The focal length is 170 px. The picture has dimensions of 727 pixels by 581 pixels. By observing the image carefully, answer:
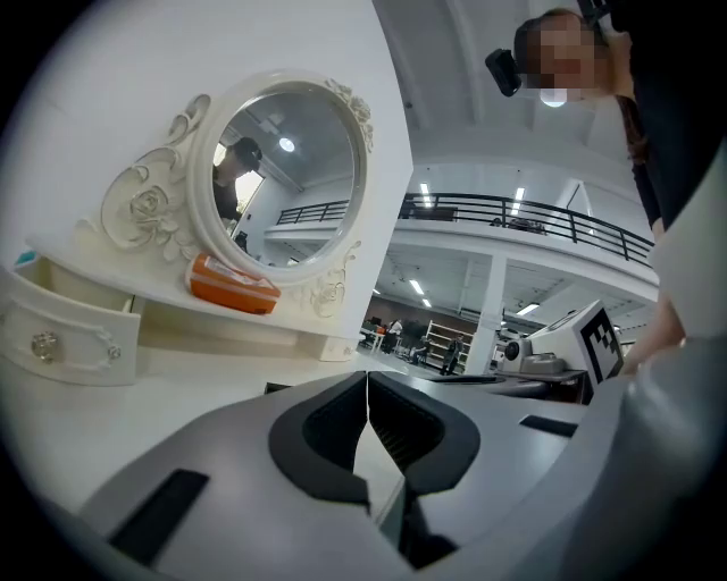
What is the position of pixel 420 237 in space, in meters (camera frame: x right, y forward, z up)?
(0.982, 2.896, 0.929)

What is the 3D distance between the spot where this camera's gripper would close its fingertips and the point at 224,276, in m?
0.257

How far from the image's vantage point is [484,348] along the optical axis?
1917 millimetres

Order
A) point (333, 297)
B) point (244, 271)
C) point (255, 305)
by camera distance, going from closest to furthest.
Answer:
point (255, 305)
point (244, 271)
point (333, 297)

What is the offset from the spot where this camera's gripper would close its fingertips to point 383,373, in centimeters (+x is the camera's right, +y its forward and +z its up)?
(0.3, -0.8, 0.0)

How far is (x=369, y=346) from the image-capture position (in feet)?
18.229

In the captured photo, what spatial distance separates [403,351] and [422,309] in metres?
1.449

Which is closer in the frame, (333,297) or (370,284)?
(333,297)

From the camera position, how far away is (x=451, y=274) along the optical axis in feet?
11.786

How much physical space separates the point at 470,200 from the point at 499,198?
1.836 ft

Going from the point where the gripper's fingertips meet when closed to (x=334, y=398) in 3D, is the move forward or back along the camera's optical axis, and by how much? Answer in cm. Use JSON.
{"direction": "back", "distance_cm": 3.9}

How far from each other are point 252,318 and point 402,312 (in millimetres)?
5290

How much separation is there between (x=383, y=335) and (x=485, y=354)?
3.648m

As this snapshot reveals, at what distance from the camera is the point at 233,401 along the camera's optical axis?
15.6 cm

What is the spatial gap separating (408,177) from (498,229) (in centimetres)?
213.4

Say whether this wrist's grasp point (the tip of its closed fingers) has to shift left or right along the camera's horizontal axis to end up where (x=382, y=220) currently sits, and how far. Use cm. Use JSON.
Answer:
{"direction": "right", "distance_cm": 7.3}

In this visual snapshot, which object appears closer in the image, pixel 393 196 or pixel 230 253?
pixel 230 253

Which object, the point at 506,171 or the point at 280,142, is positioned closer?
the point at 280,142

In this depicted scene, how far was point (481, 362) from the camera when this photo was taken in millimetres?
1879

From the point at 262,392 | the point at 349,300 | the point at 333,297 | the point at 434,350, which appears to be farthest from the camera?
the point at 434,350

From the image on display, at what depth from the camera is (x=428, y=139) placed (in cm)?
305.5

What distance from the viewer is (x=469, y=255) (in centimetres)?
257.6

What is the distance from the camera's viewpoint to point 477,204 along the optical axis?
8.951 ft

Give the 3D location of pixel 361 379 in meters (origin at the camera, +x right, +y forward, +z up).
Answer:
(-0.002, 0.096, -0.054)

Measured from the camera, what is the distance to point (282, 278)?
1.304ft

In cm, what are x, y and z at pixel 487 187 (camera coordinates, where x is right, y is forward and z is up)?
(281.5, 310.8, 235.9)

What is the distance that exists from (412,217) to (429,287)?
209.3 cm
